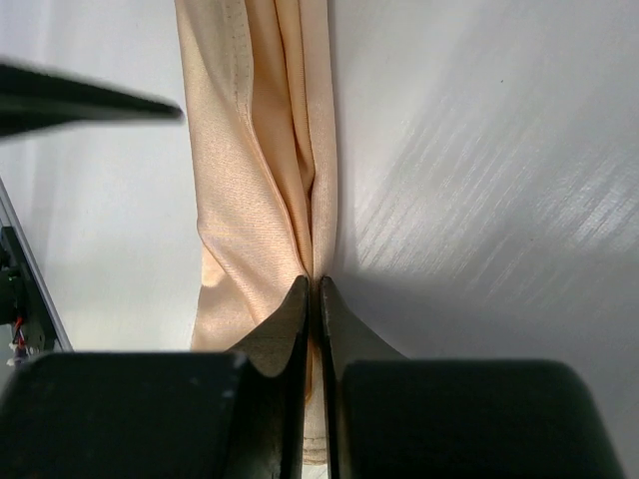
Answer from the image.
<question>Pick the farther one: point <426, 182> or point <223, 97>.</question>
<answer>Point <223, 97>, I'd say.</answer>
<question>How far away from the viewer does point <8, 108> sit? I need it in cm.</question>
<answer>Roughly 10.2 centimetres.</answer>
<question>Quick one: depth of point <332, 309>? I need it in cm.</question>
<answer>The depth is 10.8 centimetres.</answer>
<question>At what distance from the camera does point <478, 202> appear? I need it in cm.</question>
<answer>Close to 11.3 centimetres.</answer>
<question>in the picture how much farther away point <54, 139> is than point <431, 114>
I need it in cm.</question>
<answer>Approximately 24.4 centimetres.</answer>
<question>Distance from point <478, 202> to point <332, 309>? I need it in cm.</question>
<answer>I get 5.3 centimetres.</answer>
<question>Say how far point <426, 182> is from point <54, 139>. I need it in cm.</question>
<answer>About 38.1 centimetres apart.</answer>
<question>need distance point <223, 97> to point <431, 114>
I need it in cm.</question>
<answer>My estimate is 8.3 centimetres.</answer>
